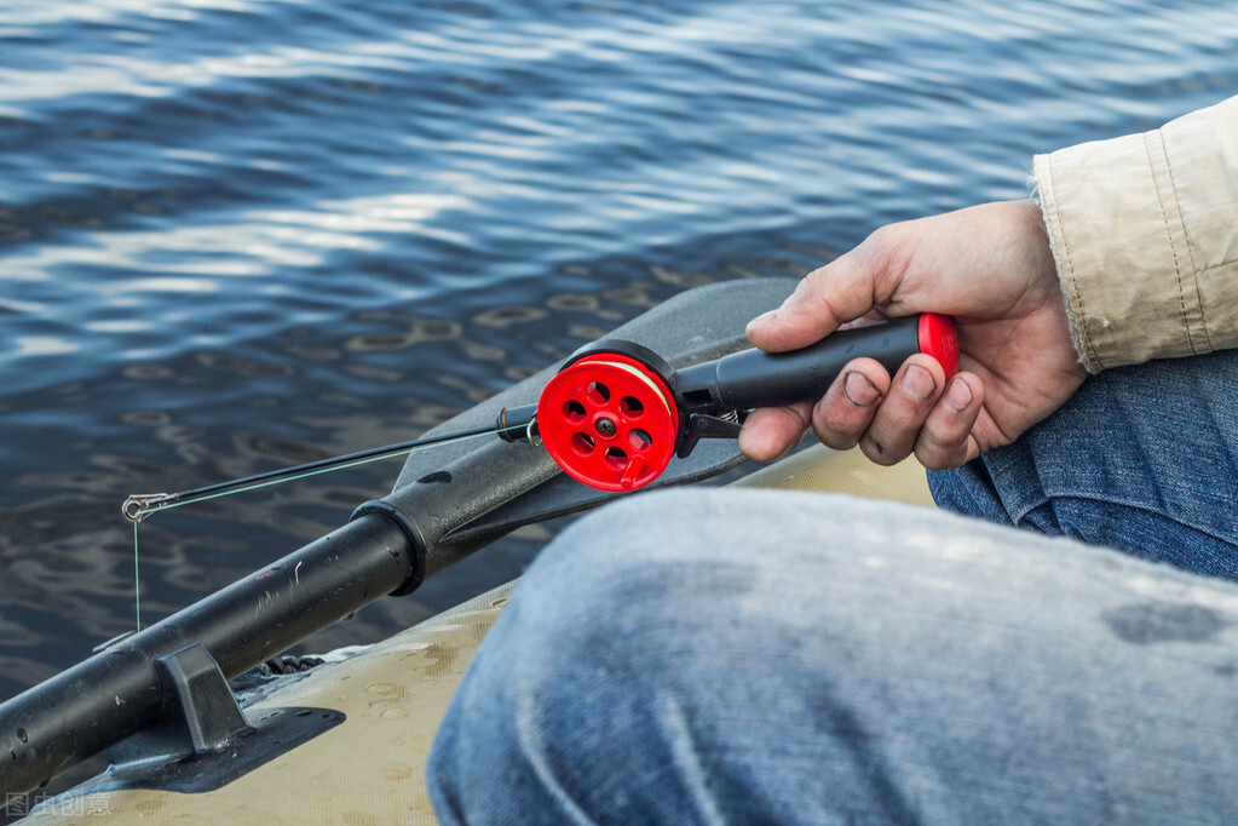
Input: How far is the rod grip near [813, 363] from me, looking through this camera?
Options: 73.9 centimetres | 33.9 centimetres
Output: 73.9 centimetres
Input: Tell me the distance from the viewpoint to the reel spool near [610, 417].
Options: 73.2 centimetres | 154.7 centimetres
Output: 73.2 centimetres
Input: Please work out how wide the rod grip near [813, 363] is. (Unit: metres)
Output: 0.020 metres.
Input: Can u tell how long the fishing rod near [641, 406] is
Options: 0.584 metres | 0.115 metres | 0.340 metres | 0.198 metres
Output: 0.340 metres
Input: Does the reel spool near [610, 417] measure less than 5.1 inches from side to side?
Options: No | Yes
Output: Yes
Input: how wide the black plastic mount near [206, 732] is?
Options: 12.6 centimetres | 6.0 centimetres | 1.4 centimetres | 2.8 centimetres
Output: 6.0 centimetres
